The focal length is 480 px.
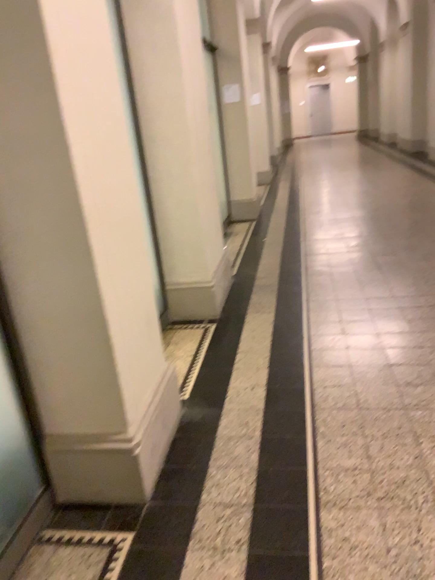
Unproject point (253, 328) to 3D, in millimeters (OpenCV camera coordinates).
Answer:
(255, 307, 3303)

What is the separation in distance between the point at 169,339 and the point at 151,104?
1.53 metres

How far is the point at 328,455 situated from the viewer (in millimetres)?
2002

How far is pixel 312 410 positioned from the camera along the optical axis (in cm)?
232

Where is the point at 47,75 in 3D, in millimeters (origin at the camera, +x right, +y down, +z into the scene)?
(-492, -609, 1409)

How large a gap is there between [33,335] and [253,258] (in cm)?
339

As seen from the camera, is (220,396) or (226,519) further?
(220,396)

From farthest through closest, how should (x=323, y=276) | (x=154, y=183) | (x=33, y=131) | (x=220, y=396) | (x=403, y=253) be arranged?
(x=403, y=253), (x=323, y=276), (x=154, y=183), (x=220, y=396), (x=33, y=131)

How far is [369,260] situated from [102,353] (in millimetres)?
3318

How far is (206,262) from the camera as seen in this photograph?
3650mm

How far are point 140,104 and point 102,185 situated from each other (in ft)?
4.88

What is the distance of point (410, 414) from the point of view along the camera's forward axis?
2.19 m

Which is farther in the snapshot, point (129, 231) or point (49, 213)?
point (129, 231)

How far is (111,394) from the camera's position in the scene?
1727mm

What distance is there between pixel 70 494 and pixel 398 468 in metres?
1.27

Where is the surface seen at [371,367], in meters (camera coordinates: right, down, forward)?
(0.85, 0.45, 2.63)

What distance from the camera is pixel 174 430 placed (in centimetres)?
227

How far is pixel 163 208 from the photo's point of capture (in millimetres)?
3258

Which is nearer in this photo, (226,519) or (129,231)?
(226,519)

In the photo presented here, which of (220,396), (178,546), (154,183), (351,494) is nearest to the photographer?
(178,546)

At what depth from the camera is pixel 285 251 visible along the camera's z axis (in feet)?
16.3

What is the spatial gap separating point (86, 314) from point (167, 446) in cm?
86

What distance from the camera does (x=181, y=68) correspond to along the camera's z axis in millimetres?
3152
